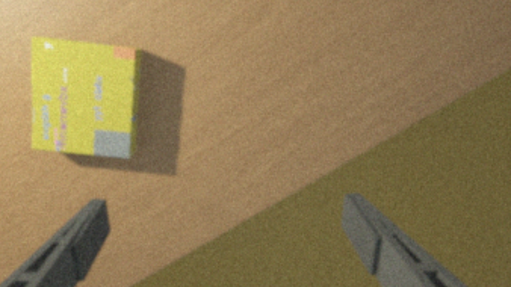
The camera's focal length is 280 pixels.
- which one closer to gripper, the box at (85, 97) or the spot at (123, 228)?
- the box
- Would the tool's pointing direction hit within 2 inches of the spot at (277, 106)?
- no
- How far is it, along the gripper's heading, from the fingertips to the spot at (277, 106) in inches?
- about 11.1 inches
